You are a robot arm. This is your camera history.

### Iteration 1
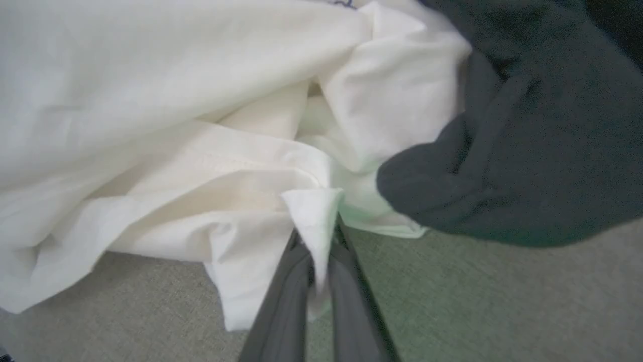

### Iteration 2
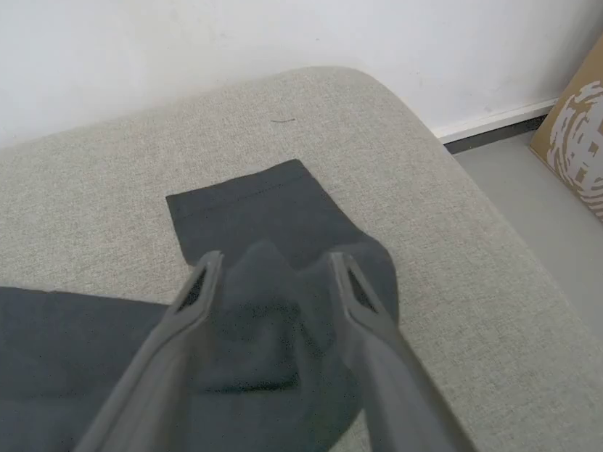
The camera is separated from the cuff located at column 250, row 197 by 10 in.
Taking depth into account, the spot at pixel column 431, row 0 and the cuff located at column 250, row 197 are 15 in apart.
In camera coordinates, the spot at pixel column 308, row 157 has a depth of 11 in.
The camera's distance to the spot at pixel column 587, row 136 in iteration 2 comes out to 25 in.
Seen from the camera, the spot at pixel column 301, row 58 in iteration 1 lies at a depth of 4 in.
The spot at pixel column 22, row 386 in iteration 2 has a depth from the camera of 7 in.
